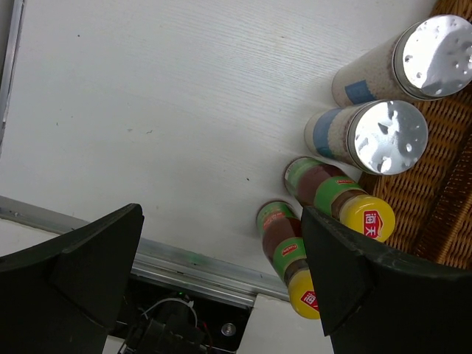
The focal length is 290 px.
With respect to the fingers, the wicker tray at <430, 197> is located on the right.
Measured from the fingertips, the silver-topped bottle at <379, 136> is 6 inches away.
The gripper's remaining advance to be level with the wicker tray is 5 inches.
